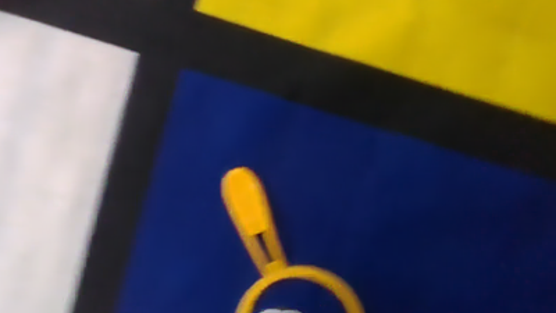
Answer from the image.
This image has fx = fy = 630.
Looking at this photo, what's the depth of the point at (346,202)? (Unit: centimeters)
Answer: 29.7
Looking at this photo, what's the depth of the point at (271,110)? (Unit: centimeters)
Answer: 29.6
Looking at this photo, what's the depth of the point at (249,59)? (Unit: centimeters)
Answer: 29.5
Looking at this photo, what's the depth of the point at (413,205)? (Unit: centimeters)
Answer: 29.6
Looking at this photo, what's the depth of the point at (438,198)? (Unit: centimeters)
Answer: 29.5
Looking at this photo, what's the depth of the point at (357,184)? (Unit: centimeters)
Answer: 29.6
